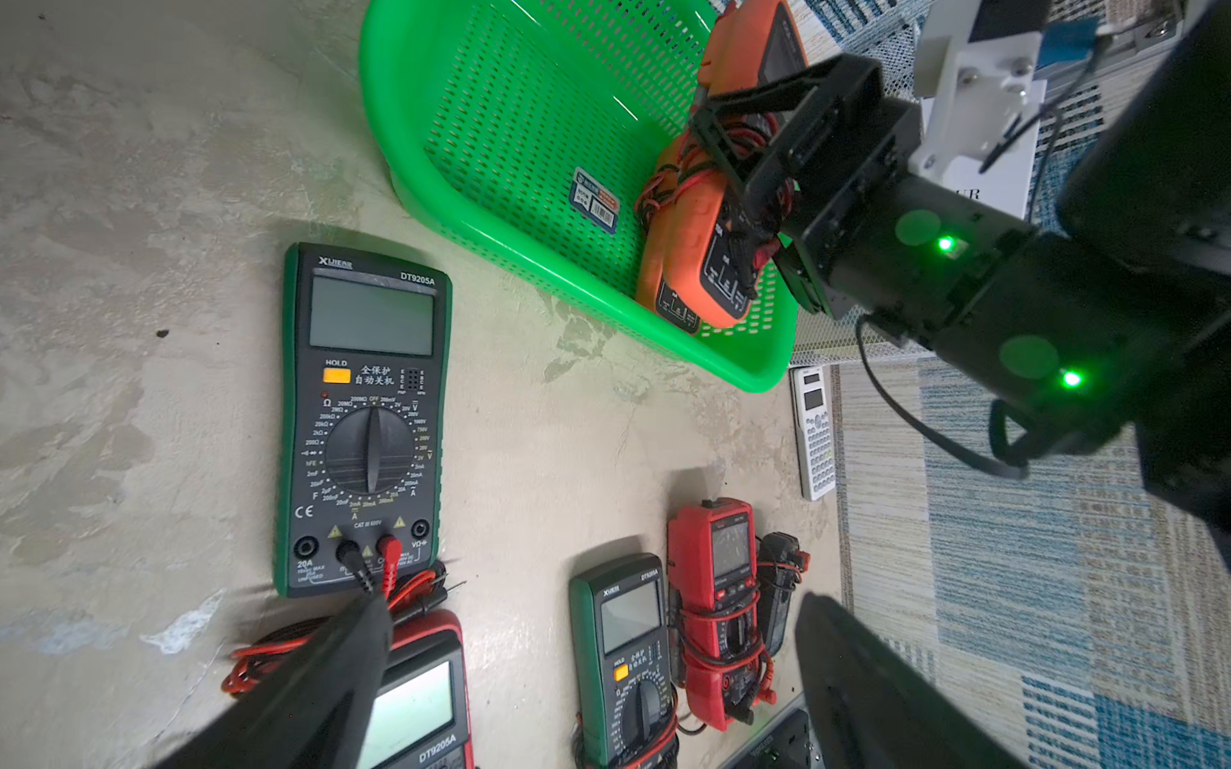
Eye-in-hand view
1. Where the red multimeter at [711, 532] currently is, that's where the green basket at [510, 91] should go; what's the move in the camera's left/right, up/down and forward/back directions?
6.5 inches right / 12.9 inches down / 1.9 inches forward
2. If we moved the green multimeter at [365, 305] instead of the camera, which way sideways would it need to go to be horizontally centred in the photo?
right
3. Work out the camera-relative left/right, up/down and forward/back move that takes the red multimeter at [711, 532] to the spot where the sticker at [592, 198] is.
4.1 inches left / 10.6 inches up / 0.2 inches back
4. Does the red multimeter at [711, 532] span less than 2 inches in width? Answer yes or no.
no
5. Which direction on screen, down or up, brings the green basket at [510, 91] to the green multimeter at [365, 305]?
down
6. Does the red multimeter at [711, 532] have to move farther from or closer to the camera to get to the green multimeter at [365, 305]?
closer
